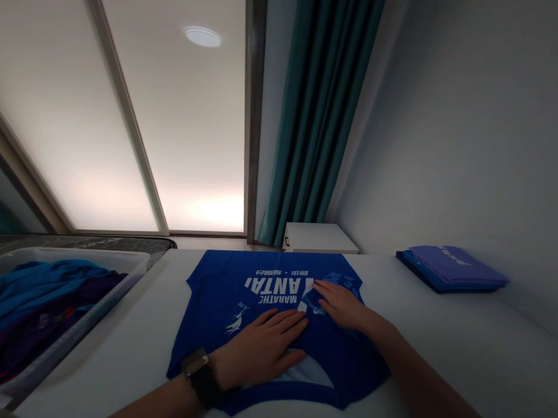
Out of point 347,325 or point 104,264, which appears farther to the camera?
point 104,264

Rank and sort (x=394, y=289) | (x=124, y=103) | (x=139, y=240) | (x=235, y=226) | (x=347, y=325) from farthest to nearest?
(x=235, y=226) → (x=124, y=103) → (x=139, y=240) → (x=394, y=289) → (x=347, y=325)

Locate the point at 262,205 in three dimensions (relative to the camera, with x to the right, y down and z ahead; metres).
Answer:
(-0.130, -0.033, 1.475)

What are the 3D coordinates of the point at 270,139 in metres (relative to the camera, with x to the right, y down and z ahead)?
(-0.057, -0.587, 1.175)

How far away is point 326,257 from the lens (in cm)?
59.0

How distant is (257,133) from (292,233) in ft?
3.06

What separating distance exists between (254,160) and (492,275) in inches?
51.36

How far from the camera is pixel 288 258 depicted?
1.883 feet

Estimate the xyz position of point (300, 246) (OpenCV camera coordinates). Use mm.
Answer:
(137, 319, 1148)

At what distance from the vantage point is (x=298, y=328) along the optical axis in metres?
0.33

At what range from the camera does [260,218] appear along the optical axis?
1549mm

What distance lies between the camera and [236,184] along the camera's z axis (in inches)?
62.79

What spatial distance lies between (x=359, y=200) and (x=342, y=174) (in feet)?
1.12

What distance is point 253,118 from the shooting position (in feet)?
3.85

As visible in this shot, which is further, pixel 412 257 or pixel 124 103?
pixel 124 103

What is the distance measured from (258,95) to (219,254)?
3.934 ft

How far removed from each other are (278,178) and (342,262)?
89.0cm

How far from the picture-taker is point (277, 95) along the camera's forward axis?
1029 millimetres

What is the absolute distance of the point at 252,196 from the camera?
4.947 feet

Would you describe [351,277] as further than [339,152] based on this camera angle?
No

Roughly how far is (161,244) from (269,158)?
0.92 m

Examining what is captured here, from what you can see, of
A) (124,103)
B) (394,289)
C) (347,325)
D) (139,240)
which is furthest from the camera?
(124,103)

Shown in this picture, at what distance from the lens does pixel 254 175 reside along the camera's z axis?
4.532 ft
